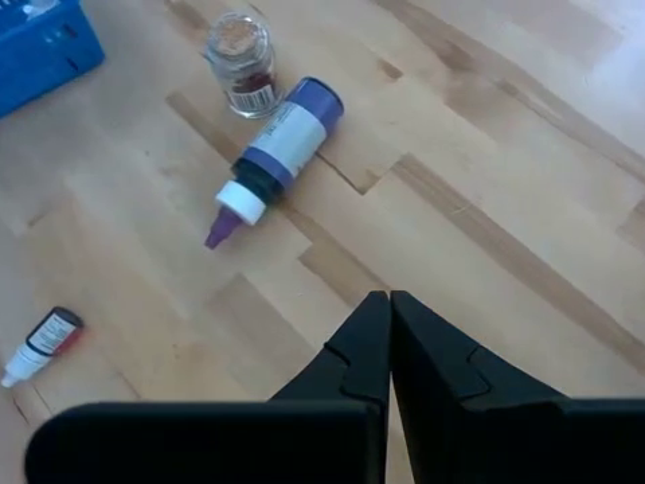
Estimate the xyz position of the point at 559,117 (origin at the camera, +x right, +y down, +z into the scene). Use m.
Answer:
(0.159, -0.084, 0.278)

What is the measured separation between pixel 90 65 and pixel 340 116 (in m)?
0.20

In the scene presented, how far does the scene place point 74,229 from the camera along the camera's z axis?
0.30 m

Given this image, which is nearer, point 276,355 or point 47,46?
point 276,355

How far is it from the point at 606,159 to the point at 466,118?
9.3 centimetres

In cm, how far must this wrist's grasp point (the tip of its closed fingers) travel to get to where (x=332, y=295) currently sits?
15.4

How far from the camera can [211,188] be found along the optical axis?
0.961 ft

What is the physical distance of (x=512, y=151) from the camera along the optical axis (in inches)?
10.83

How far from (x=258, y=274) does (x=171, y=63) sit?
17.9 centimetres

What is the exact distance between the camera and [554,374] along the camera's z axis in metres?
0.23

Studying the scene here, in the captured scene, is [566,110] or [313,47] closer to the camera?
[566,110]

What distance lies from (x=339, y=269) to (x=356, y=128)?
0.10 metres

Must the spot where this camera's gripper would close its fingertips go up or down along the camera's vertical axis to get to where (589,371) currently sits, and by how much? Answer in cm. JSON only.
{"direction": "down", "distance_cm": 5.3}

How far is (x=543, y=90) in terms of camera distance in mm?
286

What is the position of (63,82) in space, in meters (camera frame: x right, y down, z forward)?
(-0.190, -0.117, 0.334)

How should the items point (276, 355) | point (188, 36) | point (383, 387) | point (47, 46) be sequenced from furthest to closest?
1. point (188, 36)
2. point (47, 46)
3. point (276, 355)
4. point (383, 387)

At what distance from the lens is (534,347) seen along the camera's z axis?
0.774 feet

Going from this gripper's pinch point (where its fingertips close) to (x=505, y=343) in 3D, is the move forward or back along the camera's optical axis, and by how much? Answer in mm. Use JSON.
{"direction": "forward", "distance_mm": 131}

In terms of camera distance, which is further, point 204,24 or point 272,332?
point 204,24

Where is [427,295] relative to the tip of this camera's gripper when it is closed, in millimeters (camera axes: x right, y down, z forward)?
(43, 13, 145)

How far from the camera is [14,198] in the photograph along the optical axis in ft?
1.01

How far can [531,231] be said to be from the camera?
0.842 feet

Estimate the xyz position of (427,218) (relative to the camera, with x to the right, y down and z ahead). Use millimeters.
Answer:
(66, -15, 268)

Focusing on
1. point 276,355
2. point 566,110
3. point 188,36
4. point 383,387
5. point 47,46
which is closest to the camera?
point 383,387

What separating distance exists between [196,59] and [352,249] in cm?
18.8

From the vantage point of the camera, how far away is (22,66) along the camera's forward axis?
307mm

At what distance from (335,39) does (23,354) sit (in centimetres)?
28.3
